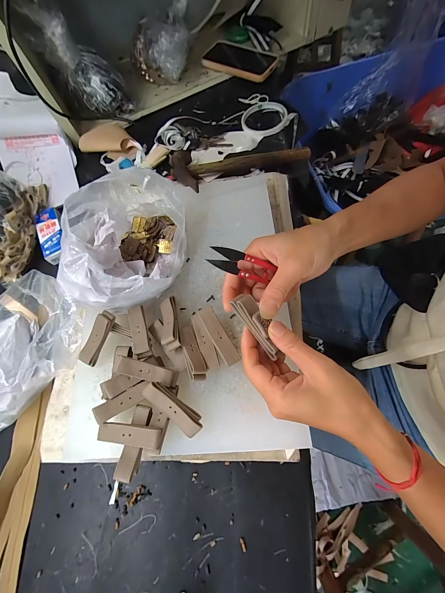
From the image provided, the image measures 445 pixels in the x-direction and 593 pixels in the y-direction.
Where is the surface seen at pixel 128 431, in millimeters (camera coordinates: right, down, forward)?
(-93, 134, 249)

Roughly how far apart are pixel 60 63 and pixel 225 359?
615 mm

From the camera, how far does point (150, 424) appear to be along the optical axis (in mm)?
258

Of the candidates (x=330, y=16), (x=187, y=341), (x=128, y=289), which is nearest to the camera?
(x=128, y=289)

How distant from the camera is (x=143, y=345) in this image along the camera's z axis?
0.897 ft

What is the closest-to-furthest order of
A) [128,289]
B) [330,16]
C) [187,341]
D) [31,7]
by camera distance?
[128,289]
[187,341]
[31,7]
[330,16]

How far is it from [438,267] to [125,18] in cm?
82.8

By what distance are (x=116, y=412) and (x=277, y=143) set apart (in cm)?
50.5

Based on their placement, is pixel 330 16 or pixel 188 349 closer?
pixel 188 349

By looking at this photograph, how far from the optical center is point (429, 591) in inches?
27.87

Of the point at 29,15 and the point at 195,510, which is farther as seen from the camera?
the point at 29,15

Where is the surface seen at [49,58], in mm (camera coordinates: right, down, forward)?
(-320, -440, 467)

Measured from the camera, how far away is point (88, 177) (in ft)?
1.669

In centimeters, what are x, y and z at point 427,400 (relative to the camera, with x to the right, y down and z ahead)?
(26.4, 13.4, 32.5)

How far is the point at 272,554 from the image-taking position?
0.813ft

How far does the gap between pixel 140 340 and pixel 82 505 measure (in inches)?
7.99

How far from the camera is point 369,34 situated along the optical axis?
1.598 meters

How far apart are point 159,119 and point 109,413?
22.91 inches

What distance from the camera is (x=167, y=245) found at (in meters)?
0.338

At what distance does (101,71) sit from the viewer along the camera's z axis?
1.614 ft

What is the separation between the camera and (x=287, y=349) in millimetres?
217

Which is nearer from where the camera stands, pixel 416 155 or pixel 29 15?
pixel 29 15

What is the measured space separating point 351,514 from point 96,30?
1525 millimetres
